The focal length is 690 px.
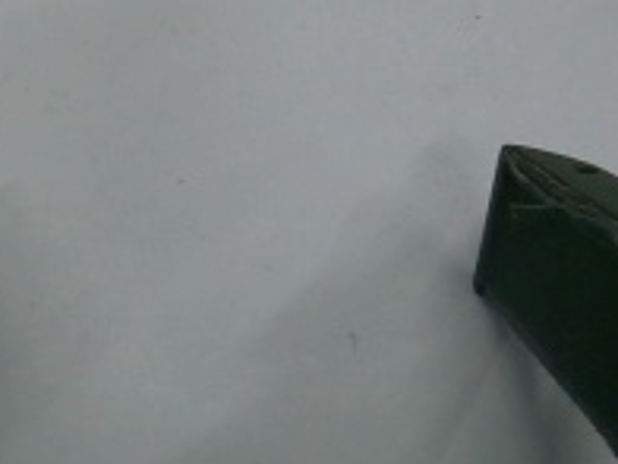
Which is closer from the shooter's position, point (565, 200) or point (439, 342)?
point (565, 200)

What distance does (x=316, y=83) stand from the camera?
120 mm

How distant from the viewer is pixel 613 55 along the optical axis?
13.5 cm

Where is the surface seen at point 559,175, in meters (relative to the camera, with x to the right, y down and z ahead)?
(0.029, -0.007, 0.088)

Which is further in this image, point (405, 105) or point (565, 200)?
point (405, 105)

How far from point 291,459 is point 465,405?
0.026 metres

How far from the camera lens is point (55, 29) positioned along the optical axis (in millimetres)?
114

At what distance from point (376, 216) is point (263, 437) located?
39 millimetres

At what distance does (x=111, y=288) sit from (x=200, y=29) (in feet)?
0.165

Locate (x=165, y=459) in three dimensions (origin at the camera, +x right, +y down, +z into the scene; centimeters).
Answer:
(-2.0, 3.1, 9.2)

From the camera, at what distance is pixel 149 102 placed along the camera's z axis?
11.3 centimetres

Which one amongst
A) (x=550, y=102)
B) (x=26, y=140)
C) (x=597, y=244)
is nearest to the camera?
(x=597, y=244)

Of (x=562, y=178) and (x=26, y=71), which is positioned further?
(x=26, y=71)

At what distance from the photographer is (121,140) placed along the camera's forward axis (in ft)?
0.357

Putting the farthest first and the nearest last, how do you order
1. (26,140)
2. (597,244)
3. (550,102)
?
(550,102) > (26,140) > (597,244)

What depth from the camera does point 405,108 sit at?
12.2 cm

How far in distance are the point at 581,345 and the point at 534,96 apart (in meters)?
0.058

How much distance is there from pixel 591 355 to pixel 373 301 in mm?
32

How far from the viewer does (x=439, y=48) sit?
0.128m

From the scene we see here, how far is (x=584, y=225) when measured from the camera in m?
0.081

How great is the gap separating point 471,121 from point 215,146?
0.044 metres

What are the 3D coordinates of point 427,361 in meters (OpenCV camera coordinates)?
(0.016, 0.018, 0.105)

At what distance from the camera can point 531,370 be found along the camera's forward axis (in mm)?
108
